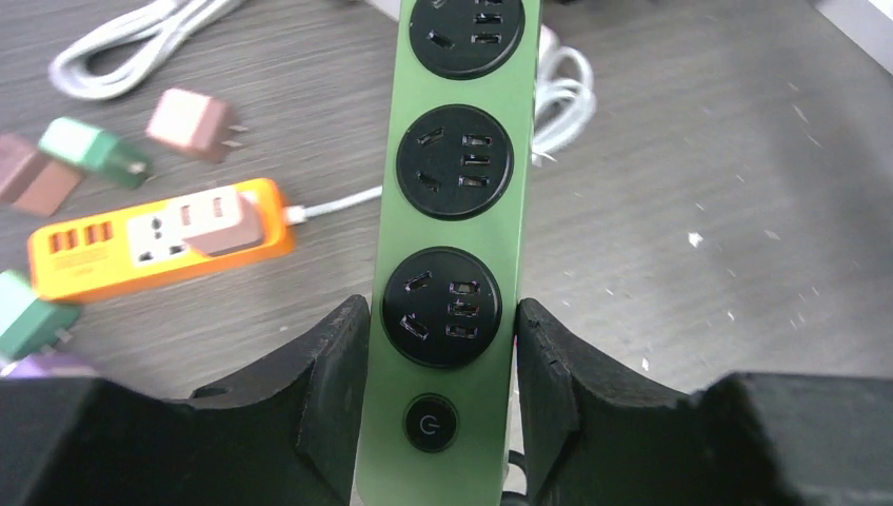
Which would take less wrapping paper to cover completely, the round power button at (432, 422) or the orange power strip at (122, 252)?
the round power button
A robot must accept the correct claim about distance to the camera. Which does it accept: the orange power strip at (122, 252) is nearer or the round power button at (432, 422) is nearer?
the round power button is nearer
Is the arm less likely to bump nearby things while moving the round power button at (432, 422) than while moving the orange power strip at (122, 252)?
yes
If this picture were projected onto a screen, which side would the orange power strip at (122, 252) be on for the audience in front: right or left?
left
Measuring horizontal pixel position from the image's left edge, is the orange power strip at (122, 252) nearer to that edge than the green power strip at (432, 452)?
yes
First claim: the orange power strip at (122, 252) is not nearer the camera than the round power button at (432, 422). Second claim: the round power button at (432, 422) is not nearer the camera than the orange power strip at (122, 252). Which is mistaken, the first claim or the second claim?
the second claim
